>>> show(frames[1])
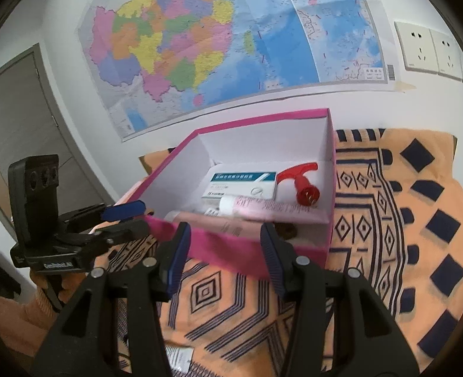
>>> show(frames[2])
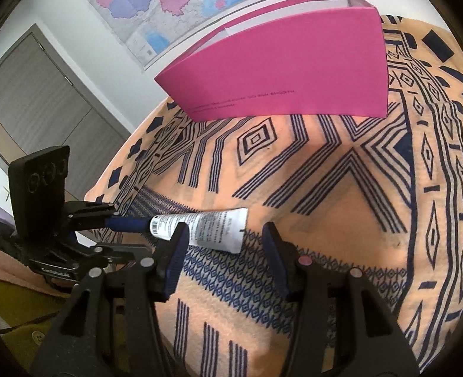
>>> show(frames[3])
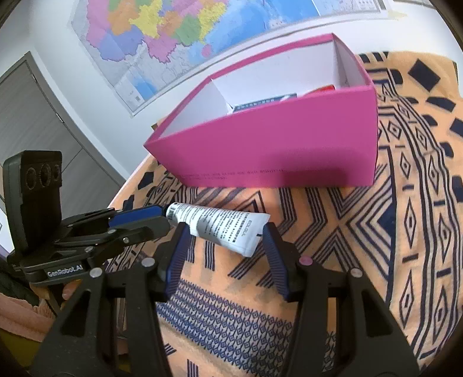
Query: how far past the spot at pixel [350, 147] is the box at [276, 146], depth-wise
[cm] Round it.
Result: Approx. 3 cm
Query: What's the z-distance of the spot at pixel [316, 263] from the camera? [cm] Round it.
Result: Approx. 7 cm
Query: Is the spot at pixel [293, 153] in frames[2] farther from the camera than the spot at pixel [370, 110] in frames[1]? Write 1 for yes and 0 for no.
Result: 0
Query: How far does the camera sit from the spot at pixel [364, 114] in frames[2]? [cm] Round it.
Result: Approx. 13 cm
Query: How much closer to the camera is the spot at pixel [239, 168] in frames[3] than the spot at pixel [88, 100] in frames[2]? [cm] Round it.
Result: 73 cm
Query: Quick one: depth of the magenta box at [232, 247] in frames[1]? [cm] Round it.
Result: Approx. 16 cm
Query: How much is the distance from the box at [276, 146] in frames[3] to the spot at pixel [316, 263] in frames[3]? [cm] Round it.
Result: Approx. 11 cm
